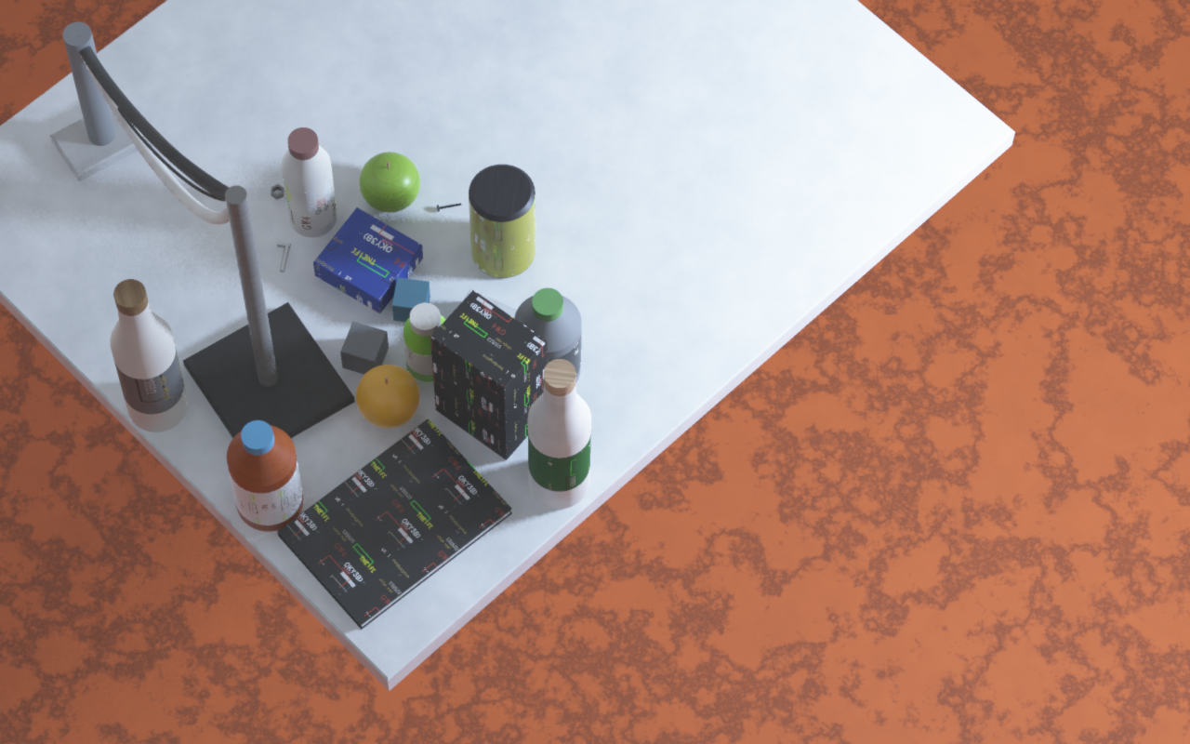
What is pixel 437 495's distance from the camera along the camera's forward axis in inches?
119.38

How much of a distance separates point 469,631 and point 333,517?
0.767 metres

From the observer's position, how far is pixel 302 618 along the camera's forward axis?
12.354ft

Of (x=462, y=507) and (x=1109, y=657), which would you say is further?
(x=1109, y=657)

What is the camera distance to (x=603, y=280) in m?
3.157

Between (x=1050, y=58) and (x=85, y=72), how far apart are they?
60.89 inches

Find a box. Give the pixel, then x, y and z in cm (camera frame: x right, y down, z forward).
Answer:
(487, 373), at (-10.1, 0.1, 293.0)

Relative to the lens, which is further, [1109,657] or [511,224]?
[1109,657]

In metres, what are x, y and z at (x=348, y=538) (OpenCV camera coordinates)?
(-0.239, 0.161, 3.010)

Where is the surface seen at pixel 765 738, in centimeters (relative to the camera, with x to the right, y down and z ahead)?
(20.3, 43.6, 370.2)

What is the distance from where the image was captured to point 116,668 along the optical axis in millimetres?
3733

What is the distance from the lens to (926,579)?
3799mm

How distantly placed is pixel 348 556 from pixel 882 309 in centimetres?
117.2

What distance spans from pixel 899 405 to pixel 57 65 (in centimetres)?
120.3

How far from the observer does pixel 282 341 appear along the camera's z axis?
10.181 feet

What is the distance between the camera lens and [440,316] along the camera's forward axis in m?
3.026

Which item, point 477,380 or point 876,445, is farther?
point 876,445

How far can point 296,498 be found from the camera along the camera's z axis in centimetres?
299.8
